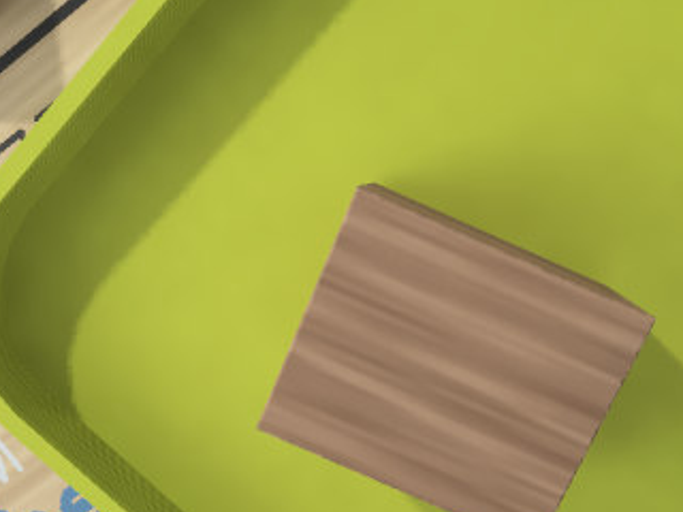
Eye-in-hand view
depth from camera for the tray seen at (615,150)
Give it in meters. Approx. 0.165 m.
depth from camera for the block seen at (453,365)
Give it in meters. Approx. 0.132 m.
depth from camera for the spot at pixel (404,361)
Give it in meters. Approx. 0.132 m.
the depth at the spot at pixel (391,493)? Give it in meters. Approx. 0.177 m.
